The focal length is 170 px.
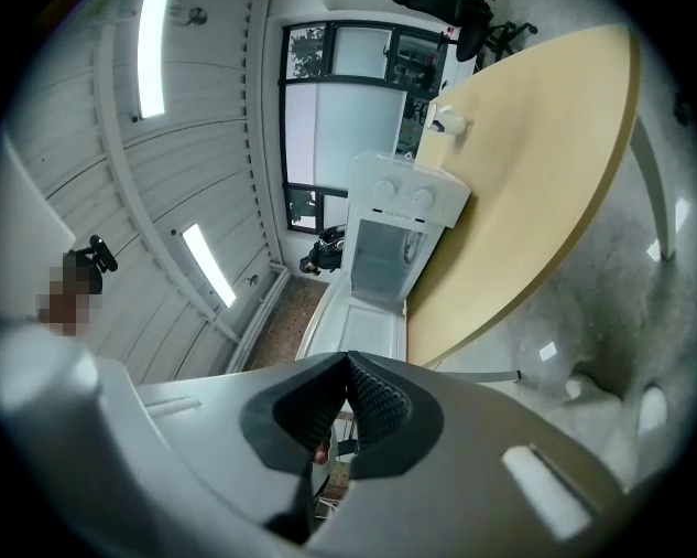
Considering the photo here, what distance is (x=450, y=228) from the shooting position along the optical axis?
35.6 cm

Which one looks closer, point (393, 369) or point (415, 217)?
point (393, 369)

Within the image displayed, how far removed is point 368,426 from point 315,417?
0.113ft

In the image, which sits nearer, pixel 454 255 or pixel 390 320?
pixel 454 255

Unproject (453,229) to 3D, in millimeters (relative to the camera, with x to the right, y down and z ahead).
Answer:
(246, -115, 344)

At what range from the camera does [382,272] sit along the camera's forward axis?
0.70 metres

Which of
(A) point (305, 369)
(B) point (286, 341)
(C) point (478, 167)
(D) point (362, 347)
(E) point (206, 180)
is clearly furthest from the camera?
(B) point (286, 341)

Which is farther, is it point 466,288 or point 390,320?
point 390,320

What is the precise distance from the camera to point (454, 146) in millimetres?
347

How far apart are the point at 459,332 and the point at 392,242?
1.676ft

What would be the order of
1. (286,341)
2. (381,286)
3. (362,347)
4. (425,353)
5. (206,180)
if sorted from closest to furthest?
1. (425,353)
2. (362,347)
3. (381,286)
4. (206,180)
5. (286,341)

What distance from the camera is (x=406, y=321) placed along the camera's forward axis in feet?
1.78

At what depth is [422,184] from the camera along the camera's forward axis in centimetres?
27.8

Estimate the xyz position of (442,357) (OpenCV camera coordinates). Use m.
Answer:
(0.202, 0.172, 0.314)

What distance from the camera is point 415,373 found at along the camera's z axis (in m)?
0.08

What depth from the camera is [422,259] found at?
17.01 inches

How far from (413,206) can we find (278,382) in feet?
1.17

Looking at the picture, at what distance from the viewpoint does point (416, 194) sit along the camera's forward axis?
29.4 cm

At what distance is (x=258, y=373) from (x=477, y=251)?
34.1 centimetres

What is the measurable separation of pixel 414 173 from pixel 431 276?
0.28 meters

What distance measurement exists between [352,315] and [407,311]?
0.20 m

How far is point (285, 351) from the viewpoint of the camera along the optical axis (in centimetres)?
307.4

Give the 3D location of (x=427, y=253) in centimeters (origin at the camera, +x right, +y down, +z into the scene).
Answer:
(21.1, -6.9, 41.5)
